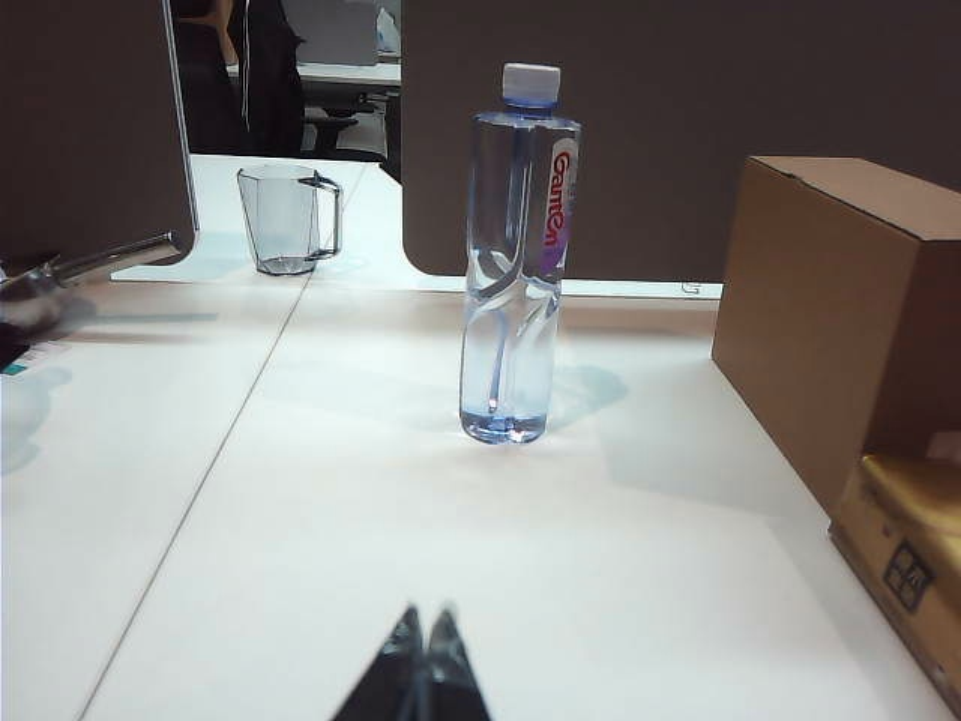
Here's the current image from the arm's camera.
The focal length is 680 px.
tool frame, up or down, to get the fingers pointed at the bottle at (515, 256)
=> Shift down.
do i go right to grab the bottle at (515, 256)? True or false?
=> True
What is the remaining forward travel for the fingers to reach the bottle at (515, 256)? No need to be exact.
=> Around 32 cm forward.
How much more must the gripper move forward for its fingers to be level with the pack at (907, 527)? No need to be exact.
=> Close to 18 cm.
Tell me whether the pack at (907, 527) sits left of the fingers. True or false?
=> False
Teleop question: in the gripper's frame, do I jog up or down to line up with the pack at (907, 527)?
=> You'd move down.
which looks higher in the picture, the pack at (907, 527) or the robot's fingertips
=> In the picture, the pack at (907, 527) appears higher than the robot's fingertips.
